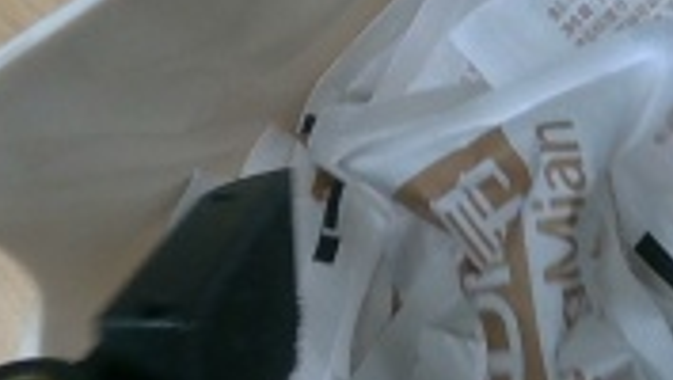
- Find out if the point at 397,260 is farther than 0.06 meters from the camera
[A] Yes [B] No
- A
- Which is the far one, the point at 557,66 or the point at 378,313?
[A] the point at 557,66 [B] the point at 378,313
- B
- If you stretched a string from the point at 62,245 straight to the point at 378,328, how long would it be?
[A] 0.019 meters [B] 0.029 meters [C] 0.044 meters
- C
- The point at 62,245 closer than 0.26 meters to the lens?
[A] Yes [B] No
- A
- Quick one: how much further out is the point at 378,328 than the point at 606,77?
[A] 0.053 meters [B] 0.028 meters
- B
